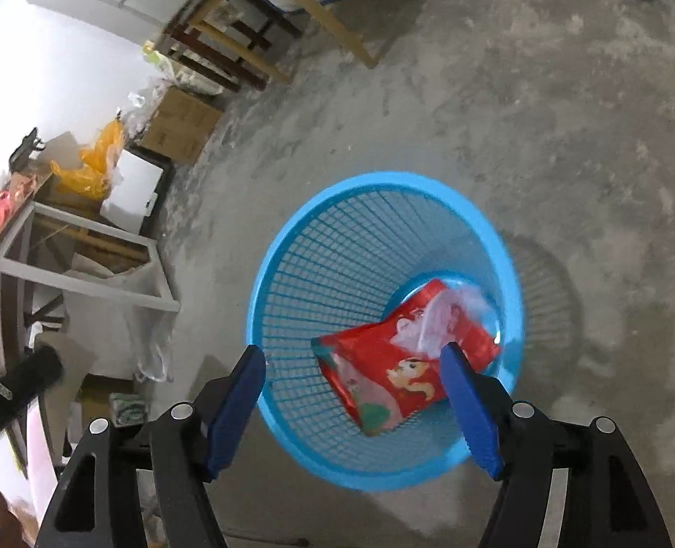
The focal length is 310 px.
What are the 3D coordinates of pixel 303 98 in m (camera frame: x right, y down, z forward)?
(-0.108, -0.521, 0.795)

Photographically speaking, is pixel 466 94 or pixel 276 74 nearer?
pixel 466 94

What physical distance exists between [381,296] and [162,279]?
3.194 feet

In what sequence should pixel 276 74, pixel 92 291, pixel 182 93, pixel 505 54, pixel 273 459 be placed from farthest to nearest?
pixel 182 93 → pixel 276 74 → pixel 92 291 → pixel 273 459 → pixel 505 54

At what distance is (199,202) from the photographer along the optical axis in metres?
1.07

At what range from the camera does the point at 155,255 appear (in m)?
1.18

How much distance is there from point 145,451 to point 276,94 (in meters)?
1.09

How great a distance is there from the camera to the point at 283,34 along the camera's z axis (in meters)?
1.06

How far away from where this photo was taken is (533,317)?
1.126 ft

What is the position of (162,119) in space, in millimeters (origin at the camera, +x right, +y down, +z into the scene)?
(-742, -644, 1008)

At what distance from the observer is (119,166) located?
121.4cm

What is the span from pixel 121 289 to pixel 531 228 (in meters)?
1.09

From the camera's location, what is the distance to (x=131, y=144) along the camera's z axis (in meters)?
1.25

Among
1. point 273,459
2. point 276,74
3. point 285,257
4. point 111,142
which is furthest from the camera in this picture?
point 111,142

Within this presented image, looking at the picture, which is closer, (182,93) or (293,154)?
(293,154)

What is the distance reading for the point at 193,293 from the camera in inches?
36.99

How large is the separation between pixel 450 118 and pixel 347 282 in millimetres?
370

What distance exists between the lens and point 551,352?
31.8 centimetres

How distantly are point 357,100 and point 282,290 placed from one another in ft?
1.77

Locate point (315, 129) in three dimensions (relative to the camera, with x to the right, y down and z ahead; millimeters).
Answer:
(-59, -368, 716)

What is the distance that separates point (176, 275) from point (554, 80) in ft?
4.24

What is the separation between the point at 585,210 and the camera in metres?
0.32

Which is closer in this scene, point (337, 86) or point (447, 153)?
point (447, 153)
